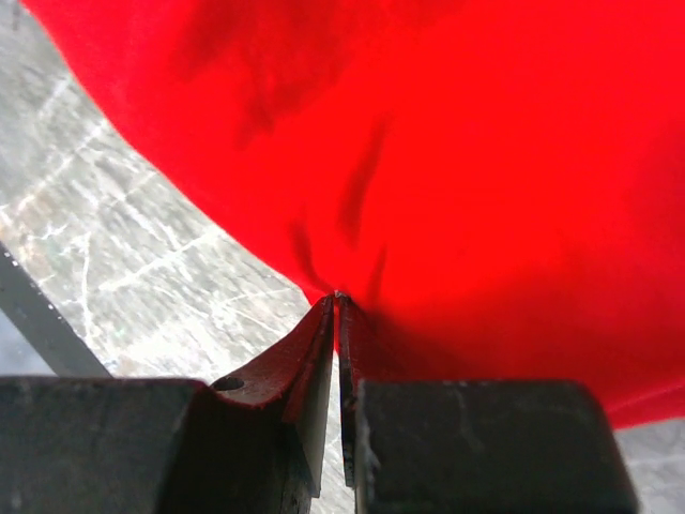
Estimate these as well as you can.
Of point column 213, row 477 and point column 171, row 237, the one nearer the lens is point column 213, row 477.
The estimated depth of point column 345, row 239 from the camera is 13.9 cm.
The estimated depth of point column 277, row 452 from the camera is 6.6 cm.
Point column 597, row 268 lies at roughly 10.6 cm from the camera.
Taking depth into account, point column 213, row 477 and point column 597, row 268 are 10.1 cm apart.
